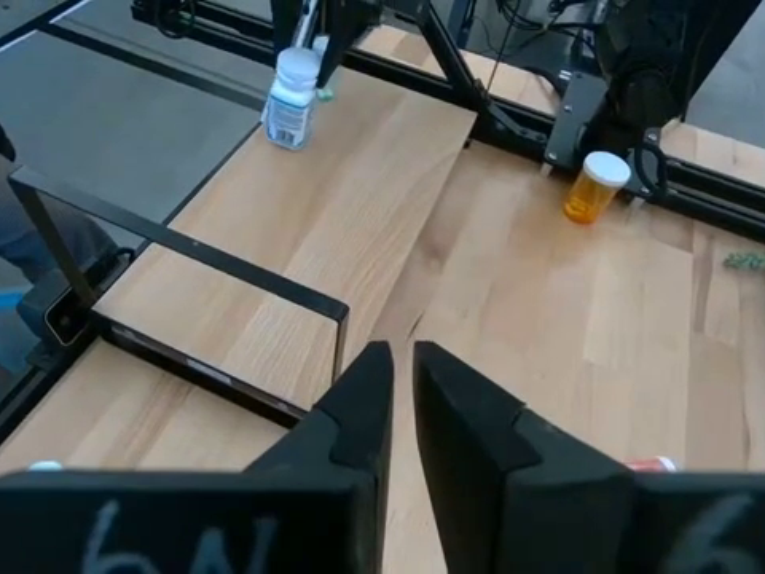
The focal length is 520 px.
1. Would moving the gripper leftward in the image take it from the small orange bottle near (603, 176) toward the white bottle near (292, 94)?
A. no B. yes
B
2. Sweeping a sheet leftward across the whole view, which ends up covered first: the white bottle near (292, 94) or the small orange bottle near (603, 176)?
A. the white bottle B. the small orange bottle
B
